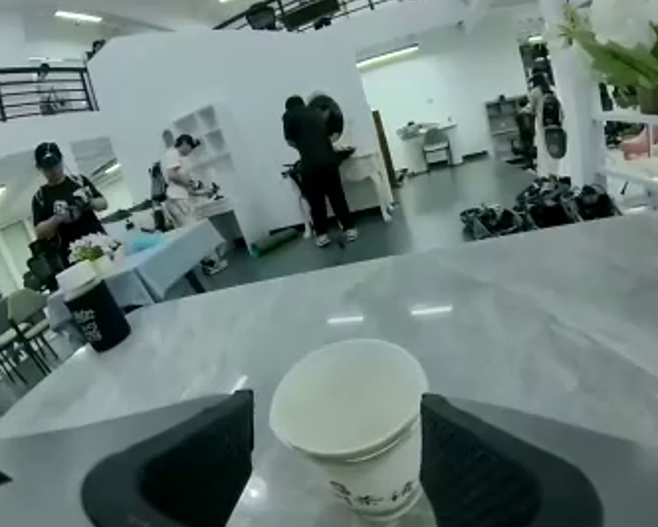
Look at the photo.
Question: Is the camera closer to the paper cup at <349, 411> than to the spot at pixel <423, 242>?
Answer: Yes.

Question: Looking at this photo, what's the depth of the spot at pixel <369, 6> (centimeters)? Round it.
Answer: 384 centimeters.

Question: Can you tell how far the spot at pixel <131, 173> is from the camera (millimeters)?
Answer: 3820 millimeters.

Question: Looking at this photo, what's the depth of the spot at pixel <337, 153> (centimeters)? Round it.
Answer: 282 centimeters.

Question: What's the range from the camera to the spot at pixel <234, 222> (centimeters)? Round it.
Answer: 369 centimeters.

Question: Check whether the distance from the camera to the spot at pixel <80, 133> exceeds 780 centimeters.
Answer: No.

